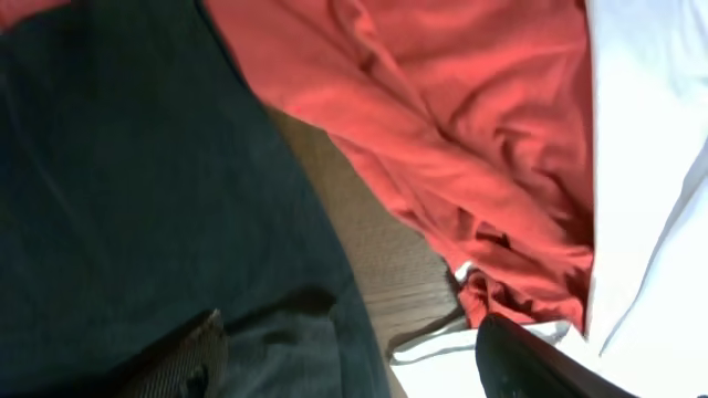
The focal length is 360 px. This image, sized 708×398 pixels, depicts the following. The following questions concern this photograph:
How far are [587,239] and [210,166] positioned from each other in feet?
0.704

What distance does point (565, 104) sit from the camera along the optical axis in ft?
0.622

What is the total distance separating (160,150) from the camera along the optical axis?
0.693 feet

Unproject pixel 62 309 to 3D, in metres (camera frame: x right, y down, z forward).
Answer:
(-0.185, 0.071, 0.228)

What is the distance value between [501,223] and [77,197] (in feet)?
0.818

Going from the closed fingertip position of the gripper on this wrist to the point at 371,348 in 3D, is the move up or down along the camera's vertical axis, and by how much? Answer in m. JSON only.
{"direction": "down", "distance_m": 0.064}

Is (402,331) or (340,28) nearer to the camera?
(340,28)

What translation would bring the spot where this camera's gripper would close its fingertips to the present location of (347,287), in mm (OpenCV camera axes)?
(-2, 22, 132)

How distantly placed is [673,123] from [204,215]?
267 mm

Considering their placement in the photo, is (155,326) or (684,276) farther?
(155,326)

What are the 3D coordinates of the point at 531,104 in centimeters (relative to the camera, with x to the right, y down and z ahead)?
(9.9, -5.1, 19.6)

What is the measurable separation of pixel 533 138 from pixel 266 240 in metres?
0.166

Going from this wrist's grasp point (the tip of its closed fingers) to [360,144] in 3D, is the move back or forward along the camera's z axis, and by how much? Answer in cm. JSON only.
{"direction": "forward", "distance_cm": 10.4}

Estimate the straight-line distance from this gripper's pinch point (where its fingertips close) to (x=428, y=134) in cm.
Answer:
12.0

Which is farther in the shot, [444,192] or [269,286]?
[269,286]

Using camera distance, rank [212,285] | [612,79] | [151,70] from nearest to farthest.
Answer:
[612,79] → [151,70] → [212,285]

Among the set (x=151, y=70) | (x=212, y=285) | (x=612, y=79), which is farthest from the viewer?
(x=212, y=285)

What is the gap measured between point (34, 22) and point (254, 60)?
125 millimetres

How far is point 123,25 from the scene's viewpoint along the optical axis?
7.63 inches

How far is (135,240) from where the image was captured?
0.728 ft

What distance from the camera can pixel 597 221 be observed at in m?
0.185

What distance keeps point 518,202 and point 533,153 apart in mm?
35

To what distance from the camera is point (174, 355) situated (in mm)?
69

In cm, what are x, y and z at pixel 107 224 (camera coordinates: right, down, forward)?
(-15.1, 1.7, 22.1)

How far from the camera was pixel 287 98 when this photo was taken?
19.7cm

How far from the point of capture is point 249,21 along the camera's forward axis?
7.48 inches

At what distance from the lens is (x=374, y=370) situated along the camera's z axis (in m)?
0.236
